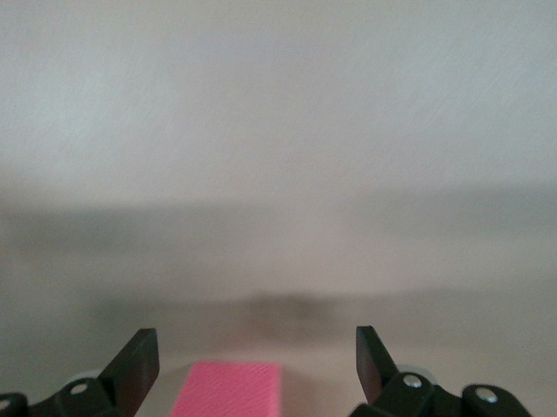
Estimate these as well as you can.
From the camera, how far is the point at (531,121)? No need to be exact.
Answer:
20 cm.
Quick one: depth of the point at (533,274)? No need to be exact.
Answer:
21 cm.
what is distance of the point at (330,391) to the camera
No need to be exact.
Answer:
23 cm.
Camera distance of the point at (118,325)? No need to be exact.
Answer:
24 cm.
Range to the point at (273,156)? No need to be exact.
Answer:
21 cm.
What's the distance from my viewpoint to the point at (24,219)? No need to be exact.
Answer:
23 cm.
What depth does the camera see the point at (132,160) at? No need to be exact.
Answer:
22 cm.
